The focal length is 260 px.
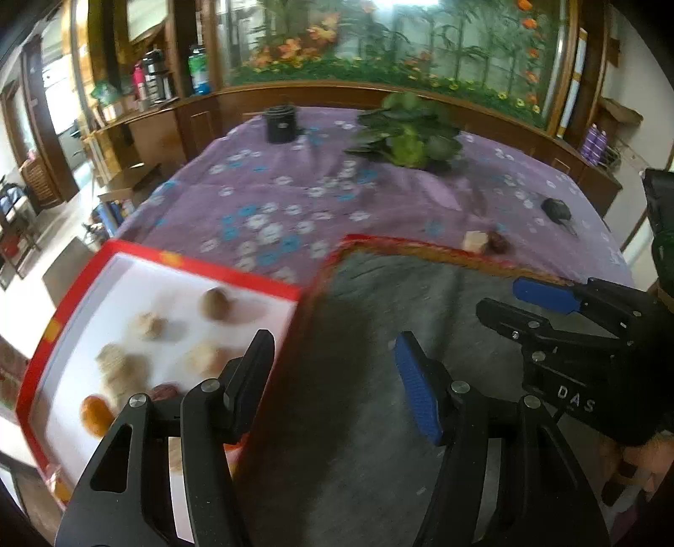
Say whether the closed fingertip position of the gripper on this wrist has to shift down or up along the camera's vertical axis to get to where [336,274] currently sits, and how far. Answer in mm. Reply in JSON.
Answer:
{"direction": "up", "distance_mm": 35}

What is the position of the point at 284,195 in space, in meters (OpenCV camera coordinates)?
(-0.061, -0.099, 0.308)

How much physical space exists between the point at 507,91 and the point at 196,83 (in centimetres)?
160.2

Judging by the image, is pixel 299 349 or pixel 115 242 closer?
pixel 299 349

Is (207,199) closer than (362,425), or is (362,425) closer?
(362,425)

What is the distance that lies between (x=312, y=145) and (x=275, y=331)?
13.42 inches

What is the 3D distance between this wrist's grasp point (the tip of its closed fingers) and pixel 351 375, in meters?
0.051

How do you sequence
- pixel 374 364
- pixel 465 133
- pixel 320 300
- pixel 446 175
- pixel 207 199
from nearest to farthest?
1. pixel 374 364
2. pixel 320 300
3. pixel 207 199
4. pixel 446 175
5. pixel 465 133

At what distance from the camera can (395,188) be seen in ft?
1.059

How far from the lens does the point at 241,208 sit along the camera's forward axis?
0.955 ft

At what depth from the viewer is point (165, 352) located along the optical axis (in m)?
0.166

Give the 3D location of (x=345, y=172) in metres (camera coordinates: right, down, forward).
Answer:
(0.016, -0.144, 0.345)

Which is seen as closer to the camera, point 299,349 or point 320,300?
point 299,349

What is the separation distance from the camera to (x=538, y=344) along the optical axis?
0.094m

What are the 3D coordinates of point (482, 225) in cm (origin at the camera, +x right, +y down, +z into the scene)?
(17.0, -5.7, 25.9)

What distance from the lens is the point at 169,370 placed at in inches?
6.18

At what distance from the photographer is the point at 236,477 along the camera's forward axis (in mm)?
104

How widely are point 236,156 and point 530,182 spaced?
0.559 m

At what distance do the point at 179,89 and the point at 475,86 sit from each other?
1560 millimetres

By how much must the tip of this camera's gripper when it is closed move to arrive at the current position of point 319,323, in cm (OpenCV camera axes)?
(-1.0, 0.2, 6.2)

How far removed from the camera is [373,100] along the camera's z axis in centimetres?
98.4

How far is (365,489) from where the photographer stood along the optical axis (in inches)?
4.53

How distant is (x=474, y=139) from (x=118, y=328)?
0.720 m

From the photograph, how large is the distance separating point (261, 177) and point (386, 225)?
19.2 centimetres

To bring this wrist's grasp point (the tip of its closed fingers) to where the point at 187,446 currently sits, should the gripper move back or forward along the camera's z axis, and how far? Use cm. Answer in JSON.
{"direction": "back", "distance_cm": 8.3}

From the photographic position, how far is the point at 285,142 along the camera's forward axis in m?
0.416

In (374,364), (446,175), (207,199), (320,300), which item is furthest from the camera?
(446,175)
